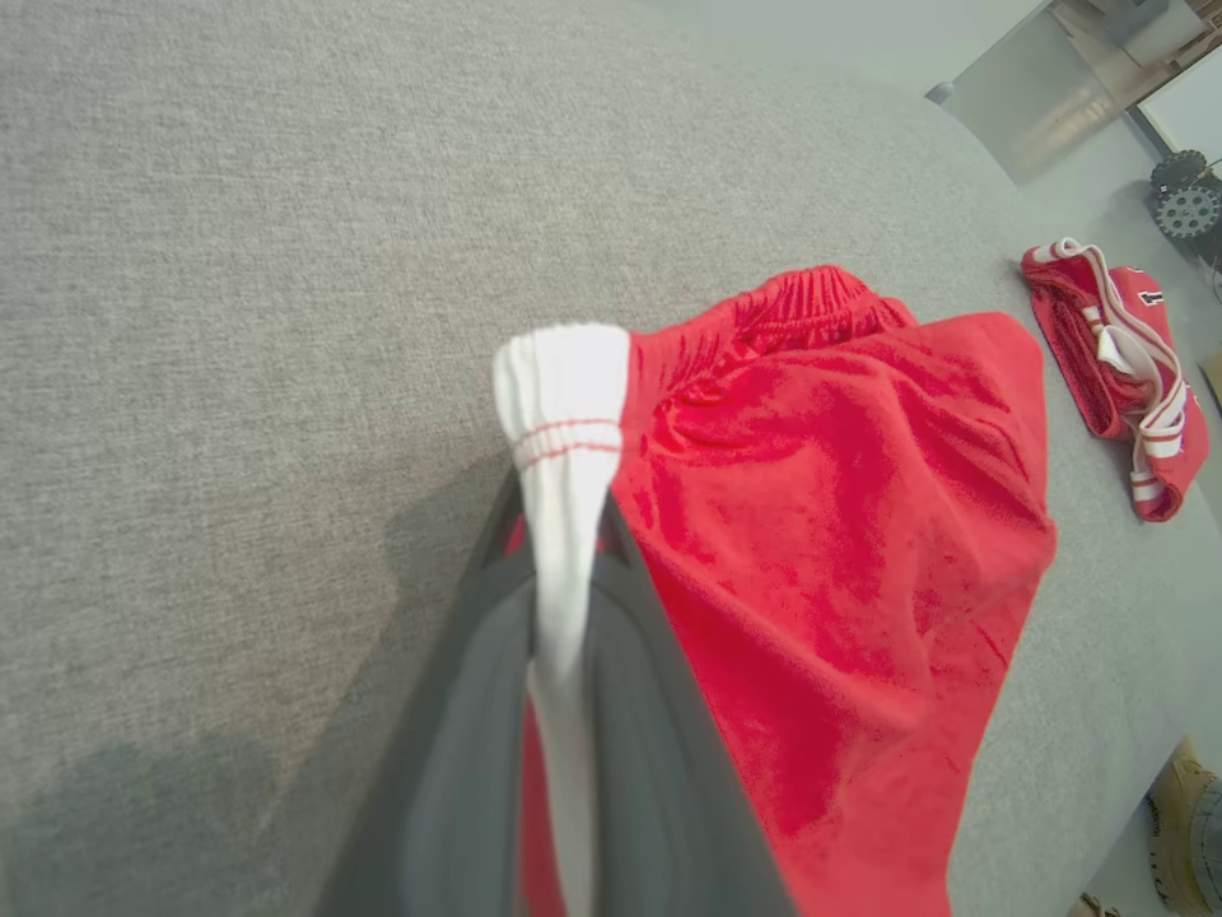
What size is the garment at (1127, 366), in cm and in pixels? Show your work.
True span ≈ 15.8 cm
Opposite edges: (1069, 240), (1185, 492)
Span in the image = sqrt((1185 - 1069)^2 + (492 - 240)^2) = 277 px
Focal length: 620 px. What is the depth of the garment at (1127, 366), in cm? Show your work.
Depth = focal length * true span / span in the image = 620 * 15.8 / 277 = 35.4 cm
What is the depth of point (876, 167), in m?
0.358
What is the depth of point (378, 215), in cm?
17.7
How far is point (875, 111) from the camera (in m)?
0.413
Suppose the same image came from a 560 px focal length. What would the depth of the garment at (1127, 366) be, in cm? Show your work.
Depth = focal length * true span / span in the image = 560 * 15.8 / 277 = 31.9 cm
